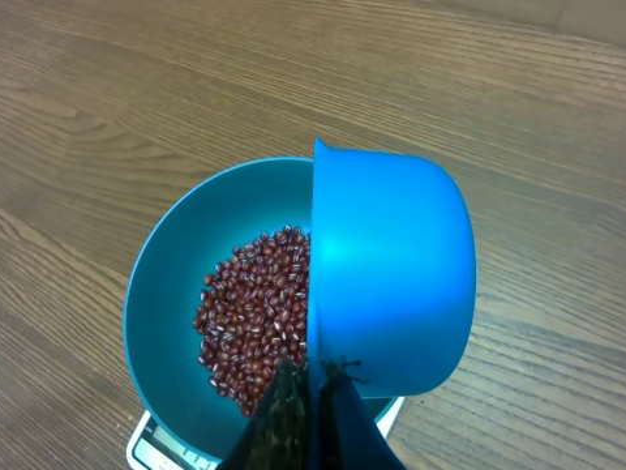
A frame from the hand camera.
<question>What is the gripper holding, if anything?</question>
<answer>A bright blue cup-like container</answer>
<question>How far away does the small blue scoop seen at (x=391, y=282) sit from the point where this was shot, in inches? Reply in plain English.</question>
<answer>3.9 inches.</answer>
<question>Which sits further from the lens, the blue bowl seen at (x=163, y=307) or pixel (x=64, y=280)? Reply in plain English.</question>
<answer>Probably pixel (x=64, y=280).</answer>
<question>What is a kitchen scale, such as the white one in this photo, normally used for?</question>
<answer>It is normally used for weighing ingredients.</answer>
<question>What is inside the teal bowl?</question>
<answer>Small dark red beans</answer>
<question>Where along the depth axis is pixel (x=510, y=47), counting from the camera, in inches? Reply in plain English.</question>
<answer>Somewhere near 14.9 inches.</answer>
